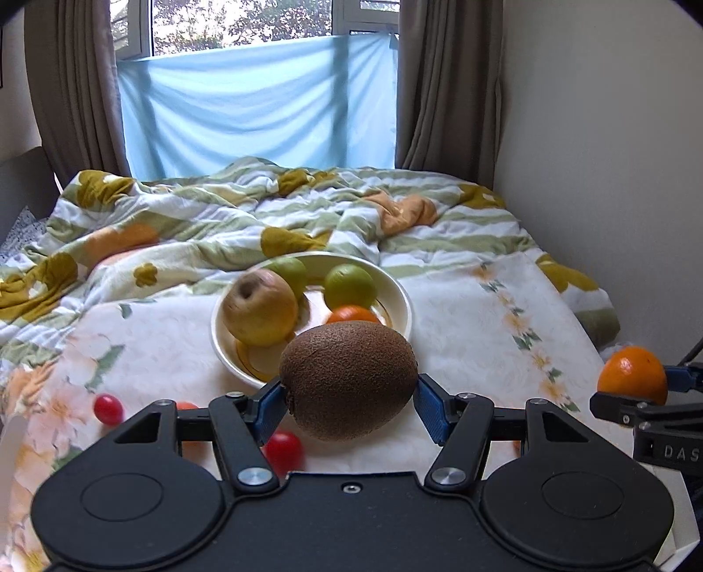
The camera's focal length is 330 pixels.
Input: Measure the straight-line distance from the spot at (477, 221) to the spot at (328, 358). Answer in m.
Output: 0.886
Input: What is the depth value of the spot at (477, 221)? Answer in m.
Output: 0.877
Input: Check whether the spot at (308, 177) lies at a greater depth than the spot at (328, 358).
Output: yes
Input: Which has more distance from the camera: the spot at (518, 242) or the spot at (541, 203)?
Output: spot at (541, 203)
